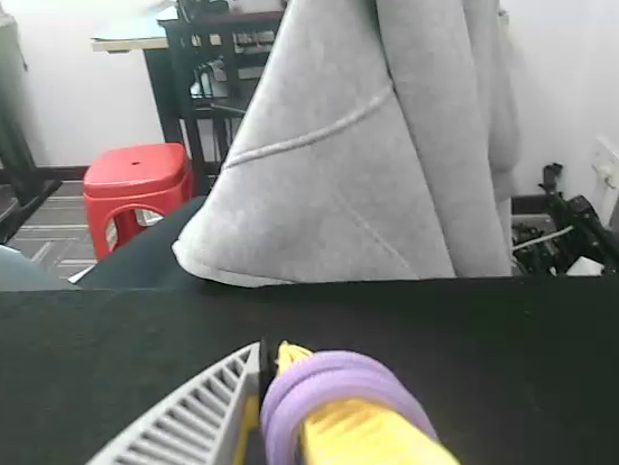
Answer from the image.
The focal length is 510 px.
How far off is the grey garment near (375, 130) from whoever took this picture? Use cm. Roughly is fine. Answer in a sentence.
In camera coordinates, the grey garment near (375, 130) has a depth of 39 cm.

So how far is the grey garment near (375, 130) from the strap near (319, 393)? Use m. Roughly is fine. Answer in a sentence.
In the real scene, the grey garment near (375, 130) and the strap near (319, 393) are separated by 0.30 m, point to point.

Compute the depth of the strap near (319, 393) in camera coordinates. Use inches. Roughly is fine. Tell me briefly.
The depth of the strap near (319, 393) is 4 in.

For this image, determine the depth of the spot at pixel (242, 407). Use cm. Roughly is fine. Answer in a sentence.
From the lens, the spot at pixel (242, 407) is about 12 cm away.

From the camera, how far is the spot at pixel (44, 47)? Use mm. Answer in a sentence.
Relative to the camera, the spot at pixel (44, 47) sits at a depth of 1809 mm.

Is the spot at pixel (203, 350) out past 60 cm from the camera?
No

